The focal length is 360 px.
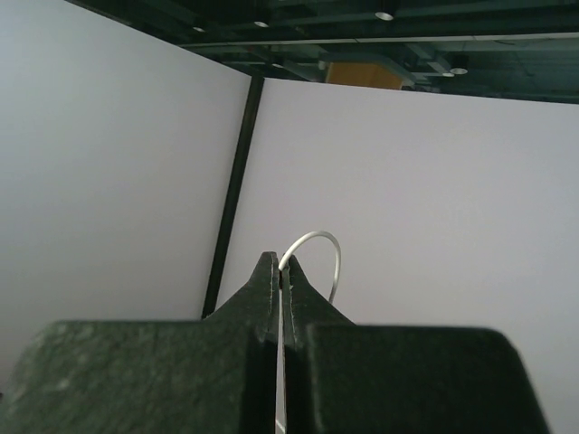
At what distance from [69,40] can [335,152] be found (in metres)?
0.601

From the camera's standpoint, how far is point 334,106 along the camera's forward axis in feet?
2.666

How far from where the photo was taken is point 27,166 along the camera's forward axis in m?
0.732

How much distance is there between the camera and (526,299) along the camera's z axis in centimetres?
55.8

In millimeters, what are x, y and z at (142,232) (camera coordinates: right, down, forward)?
(-392, 36, 933)

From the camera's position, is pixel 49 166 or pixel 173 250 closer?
pixel 49 166

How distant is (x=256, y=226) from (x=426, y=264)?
501 mm

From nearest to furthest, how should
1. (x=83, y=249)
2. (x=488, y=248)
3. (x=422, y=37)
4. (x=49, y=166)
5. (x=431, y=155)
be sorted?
(x=488, y=248), (x=431, y=155), (x=49, y=166), (x=83, y=249), (x=422, y=37)

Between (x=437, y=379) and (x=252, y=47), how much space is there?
5.590m

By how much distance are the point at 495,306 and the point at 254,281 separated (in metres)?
0.610

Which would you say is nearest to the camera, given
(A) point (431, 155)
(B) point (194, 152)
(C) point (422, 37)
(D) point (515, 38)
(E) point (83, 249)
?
(A) point (431, 155)

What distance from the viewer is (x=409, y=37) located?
2.674m

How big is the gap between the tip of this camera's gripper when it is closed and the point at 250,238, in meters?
0.896

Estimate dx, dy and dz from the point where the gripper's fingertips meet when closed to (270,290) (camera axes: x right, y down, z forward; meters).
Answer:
(0.000, 0.002, -0.049)

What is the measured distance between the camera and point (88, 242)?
2.787 feet

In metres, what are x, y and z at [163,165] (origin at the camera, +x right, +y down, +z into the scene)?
(-0.333, -0.139, 0.920)

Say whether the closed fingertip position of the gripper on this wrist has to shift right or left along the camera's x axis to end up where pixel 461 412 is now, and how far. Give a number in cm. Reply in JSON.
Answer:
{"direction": "right", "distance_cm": 2.0}

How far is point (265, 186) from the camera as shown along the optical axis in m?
0.986

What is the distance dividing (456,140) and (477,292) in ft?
0.881

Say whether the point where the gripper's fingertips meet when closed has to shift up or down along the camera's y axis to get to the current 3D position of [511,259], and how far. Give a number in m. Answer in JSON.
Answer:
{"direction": "down", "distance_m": 0.047}

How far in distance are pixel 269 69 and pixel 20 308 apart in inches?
195.26

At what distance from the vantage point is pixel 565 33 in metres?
2.004

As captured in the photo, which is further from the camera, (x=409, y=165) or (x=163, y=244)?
(x=163, y=244)

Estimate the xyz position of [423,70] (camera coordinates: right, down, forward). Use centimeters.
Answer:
(124.3, -140.2, 331.5)

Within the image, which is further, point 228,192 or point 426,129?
point 228,192

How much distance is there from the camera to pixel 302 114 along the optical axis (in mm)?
883

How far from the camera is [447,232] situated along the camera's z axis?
641 millimetres
